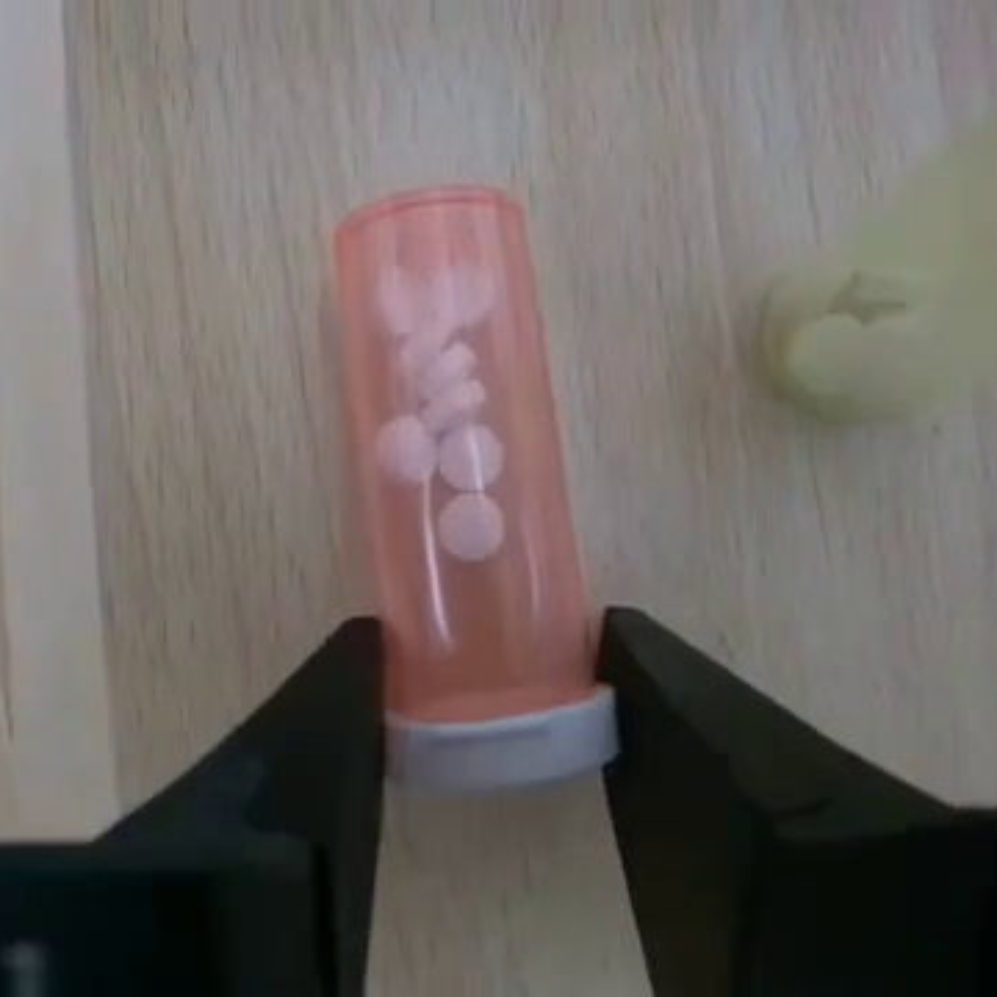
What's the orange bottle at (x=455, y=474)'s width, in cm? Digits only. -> 2.3
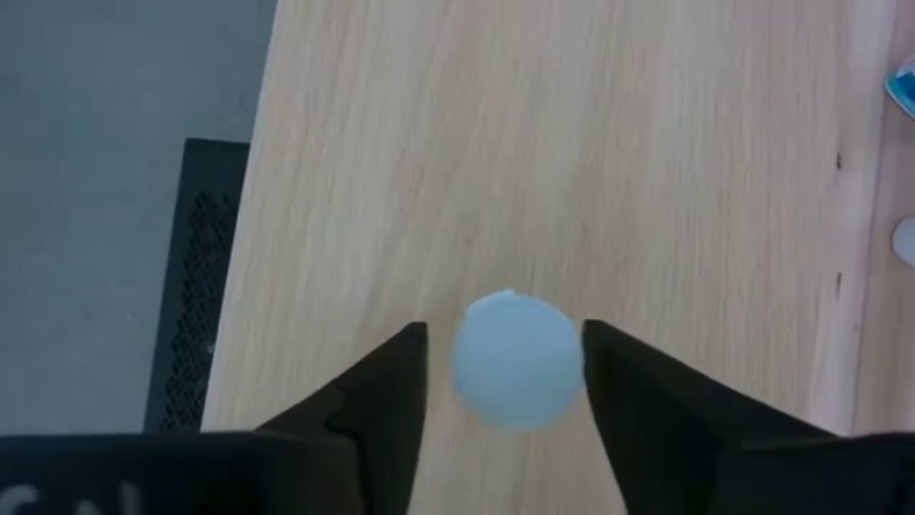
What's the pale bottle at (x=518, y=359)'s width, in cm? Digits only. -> 2.6
